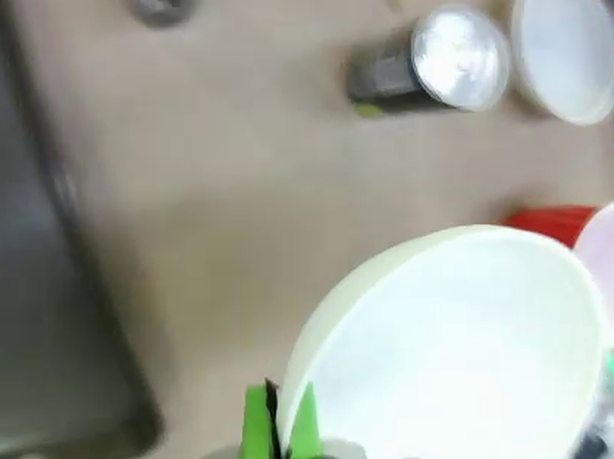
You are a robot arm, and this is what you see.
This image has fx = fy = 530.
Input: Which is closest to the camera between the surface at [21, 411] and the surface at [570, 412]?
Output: the surface at [570, 412]
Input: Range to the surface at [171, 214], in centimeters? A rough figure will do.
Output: 33 cm
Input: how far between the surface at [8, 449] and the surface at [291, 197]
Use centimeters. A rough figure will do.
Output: 28 cm
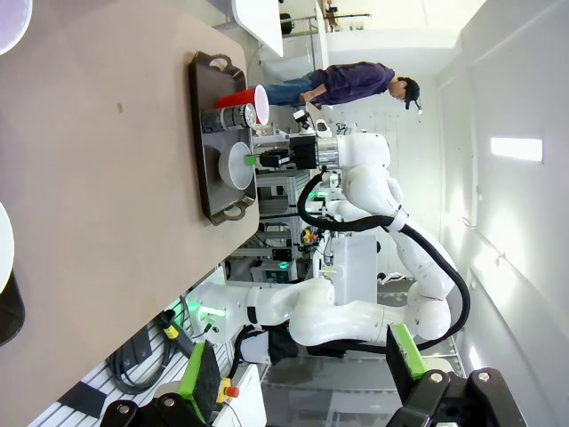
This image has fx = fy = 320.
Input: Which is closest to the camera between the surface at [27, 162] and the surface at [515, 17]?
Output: the surface at [27, 162]
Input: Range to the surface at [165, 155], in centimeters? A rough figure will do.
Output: 56 cm
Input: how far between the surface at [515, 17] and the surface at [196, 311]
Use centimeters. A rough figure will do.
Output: 328 cm
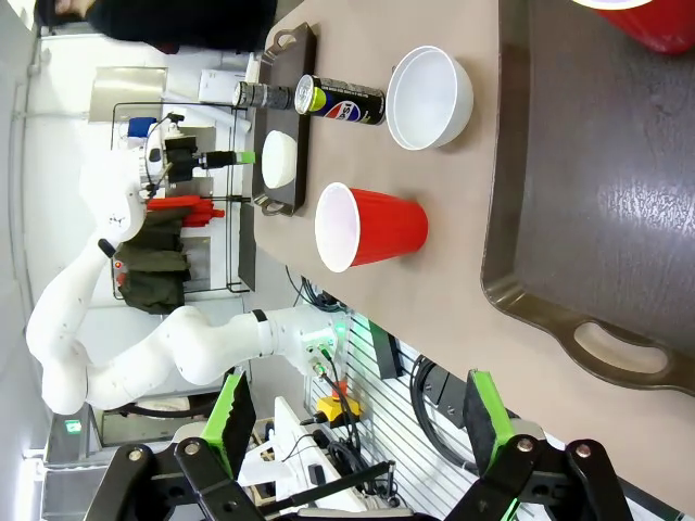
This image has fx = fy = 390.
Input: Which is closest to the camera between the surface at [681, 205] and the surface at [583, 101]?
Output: the surface at [681, 205]
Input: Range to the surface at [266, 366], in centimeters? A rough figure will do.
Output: 356 cm
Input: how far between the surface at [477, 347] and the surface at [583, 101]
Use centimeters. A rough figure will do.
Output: 27 cm
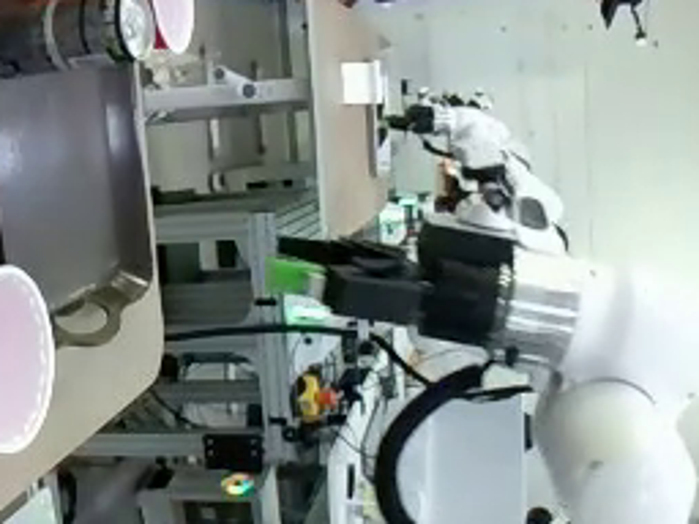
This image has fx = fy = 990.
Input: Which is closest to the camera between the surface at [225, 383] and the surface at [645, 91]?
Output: the surface at [225, 383]
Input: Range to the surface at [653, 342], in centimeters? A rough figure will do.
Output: 69 cm
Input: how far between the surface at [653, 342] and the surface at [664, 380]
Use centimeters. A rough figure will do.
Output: 4 cm
